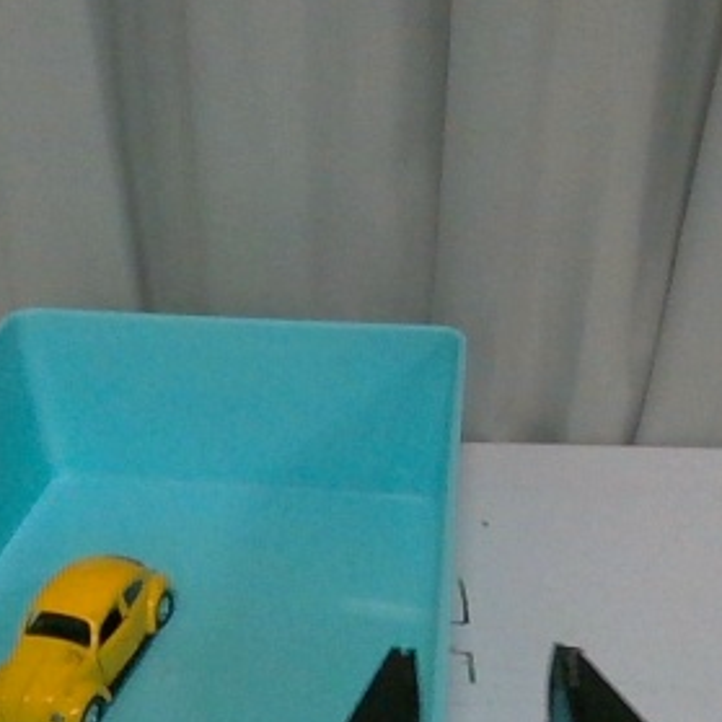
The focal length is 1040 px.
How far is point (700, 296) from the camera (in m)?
0.556
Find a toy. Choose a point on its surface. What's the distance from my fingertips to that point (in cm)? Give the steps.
Where the fingertips would meet: at (462, 654), depth: about 10.2 cm
Toy: at (94, 617), depth: about 42.1 cm
Forward = object depth - fingertip depth = 42.1 - 10.2 = 31.9 cm
Right of the fingertips: about -12.2 cm
Down from the fingertips: about 5.2 cm
Straight-line distance = sqrt(forward^2 + right^2 + down^2) = sqrt(31.9^2 + (-12.2)^2 + 5.2^2) = 34.5 cm
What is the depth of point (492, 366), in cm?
59.6
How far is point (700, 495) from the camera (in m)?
0.586
